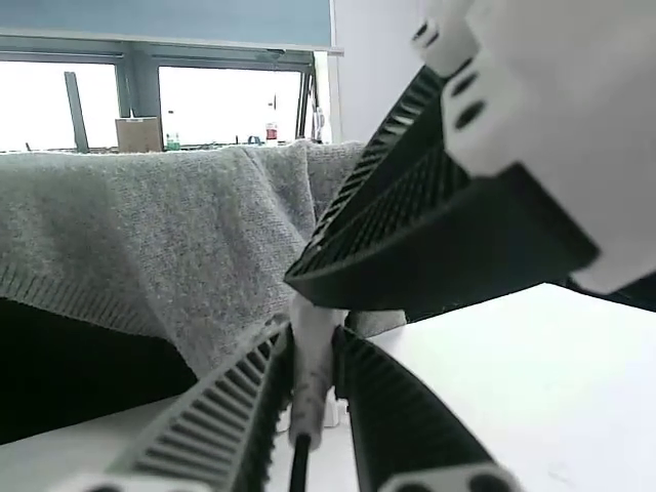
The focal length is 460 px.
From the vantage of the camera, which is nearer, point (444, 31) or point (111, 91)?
point (444, 31)

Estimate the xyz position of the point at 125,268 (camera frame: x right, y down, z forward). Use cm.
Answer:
(-15.3, 2.1, 37.1)

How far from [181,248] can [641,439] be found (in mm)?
375

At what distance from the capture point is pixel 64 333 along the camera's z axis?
16.89 inches

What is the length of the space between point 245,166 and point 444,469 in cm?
31.8

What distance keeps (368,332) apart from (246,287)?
213 mm

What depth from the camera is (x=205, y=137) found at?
8.991 ft

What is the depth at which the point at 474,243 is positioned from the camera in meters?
0.074

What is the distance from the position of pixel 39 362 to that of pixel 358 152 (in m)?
0.354

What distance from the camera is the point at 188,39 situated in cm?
250.4

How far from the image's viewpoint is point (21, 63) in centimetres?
232.6

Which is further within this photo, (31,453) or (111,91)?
(111,91)

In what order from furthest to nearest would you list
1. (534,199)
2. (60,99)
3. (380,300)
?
(60,99), (380,300), (534,199)

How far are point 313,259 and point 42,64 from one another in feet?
9.147

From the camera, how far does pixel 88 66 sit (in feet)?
8.074

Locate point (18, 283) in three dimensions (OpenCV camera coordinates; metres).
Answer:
(-0.236, 0.033, 0.368)

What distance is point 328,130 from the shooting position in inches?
115.82

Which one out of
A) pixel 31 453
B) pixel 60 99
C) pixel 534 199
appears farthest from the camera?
pixel 60 99

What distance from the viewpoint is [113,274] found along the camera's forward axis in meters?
0.384

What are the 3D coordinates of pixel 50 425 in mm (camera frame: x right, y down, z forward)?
(-243, 167, 424)

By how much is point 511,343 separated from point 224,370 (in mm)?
455

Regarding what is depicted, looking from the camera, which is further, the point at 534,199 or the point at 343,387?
the point at 343,387

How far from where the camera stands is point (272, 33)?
8.657ft
